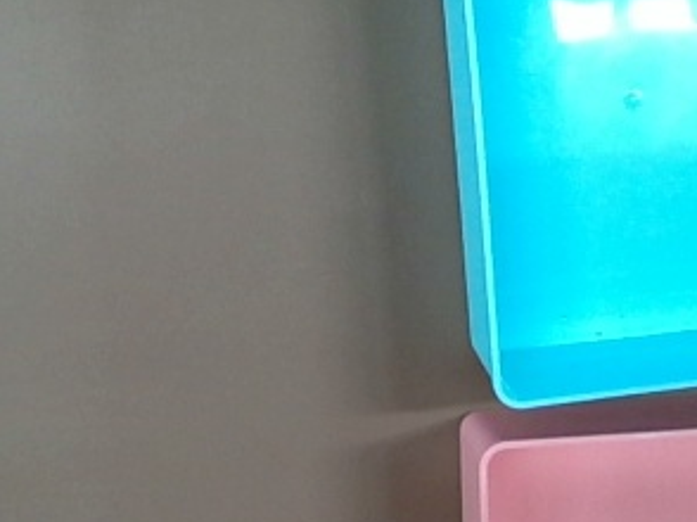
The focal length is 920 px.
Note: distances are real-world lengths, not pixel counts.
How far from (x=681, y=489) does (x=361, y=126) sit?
0.318 metres

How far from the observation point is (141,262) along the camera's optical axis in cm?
57.5

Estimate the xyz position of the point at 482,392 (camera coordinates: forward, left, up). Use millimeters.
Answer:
(601, -86, -86)

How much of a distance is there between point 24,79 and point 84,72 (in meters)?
0.037

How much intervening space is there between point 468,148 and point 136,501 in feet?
1.009

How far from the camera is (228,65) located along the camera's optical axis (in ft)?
1.871

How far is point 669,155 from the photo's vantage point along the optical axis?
23.55 inches

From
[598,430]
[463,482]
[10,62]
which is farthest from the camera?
[463,482]

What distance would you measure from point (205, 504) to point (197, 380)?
0.273 ft

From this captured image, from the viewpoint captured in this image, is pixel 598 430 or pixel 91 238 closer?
pixel 598 430

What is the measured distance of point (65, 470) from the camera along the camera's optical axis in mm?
580

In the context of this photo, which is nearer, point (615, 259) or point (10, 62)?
point (10, 62)

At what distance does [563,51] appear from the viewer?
58.7 cm

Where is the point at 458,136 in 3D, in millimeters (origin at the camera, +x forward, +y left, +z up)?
(570, -65, 74)

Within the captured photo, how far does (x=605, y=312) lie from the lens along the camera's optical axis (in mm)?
603

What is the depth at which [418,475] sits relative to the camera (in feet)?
1.972

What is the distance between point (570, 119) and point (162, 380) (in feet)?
1.000

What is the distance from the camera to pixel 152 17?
564mm

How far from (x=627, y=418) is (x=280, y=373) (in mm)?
210

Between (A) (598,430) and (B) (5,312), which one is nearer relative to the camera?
(A) (598,430)

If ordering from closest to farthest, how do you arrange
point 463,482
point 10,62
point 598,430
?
point 598,430 → point 10,62 → point 463,482

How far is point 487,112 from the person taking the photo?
1.923ft

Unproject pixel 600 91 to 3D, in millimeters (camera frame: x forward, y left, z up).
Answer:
(591, -155, 104)
